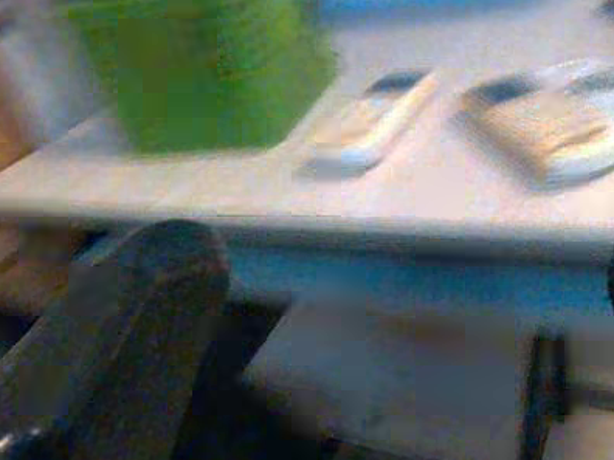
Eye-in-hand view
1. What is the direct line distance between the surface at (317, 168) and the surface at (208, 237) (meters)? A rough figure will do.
0.32m
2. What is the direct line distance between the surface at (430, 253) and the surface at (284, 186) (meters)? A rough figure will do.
0.11m
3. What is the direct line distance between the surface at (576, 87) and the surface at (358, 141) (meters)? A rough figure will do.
0.14m
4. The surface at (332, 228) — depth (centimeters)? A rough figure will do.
36cm
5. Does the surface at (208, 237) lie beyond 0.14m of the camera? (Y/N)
N
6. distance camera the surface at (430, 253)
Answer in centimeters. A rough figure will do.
34cm
